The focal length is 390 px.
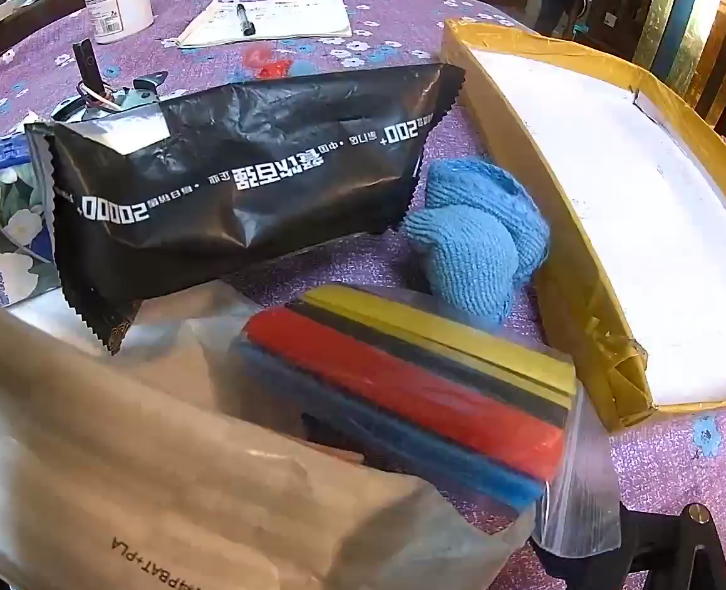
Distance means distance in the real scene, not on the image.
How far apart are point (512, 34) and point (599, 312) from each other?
0.287m

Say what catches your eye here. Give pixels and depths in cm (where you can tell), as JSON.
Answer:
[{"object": "shallow yellow box", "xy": [532, 138]}, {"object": "translucent white bag", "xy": [144, 470]}, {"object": "blue knitted cloth", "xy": [482, 245], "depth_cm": 10.5}, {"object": "black packet", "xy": [238, 188], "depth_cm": 8.7}]

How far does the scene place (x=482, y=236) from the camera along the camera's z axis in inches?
4.18

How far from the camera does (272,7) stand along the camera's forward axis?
373 mm

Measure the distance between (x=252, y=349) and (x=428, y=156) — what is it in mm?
152

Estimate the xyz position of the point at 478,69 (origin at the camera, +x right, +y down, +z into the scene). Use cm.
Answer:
(6.9, -12.9, 18.7)

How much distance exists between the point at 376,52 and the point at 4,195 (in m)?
0.311

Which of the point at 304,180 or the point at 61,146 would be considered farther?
the point at 304,180

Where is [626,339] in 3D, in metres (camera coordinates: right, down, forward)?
(0.074, 0.011, 0.089)

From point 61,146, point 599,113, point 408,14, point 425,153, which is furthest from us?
point 408,14

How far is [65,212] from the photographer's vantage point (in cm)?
6.4

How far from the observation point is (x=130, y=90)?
5.15 inches

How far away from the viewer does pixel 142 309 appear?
106 mm

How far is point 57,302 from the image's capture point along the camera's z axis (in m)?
0.096

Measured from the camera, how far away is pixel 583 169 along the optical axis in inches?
7.98

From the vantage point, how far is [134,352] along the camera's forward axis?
96 millimetres

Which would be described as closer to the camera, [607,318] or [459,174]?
[607,318]

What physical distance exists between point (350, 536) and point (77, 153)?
0.097 meters
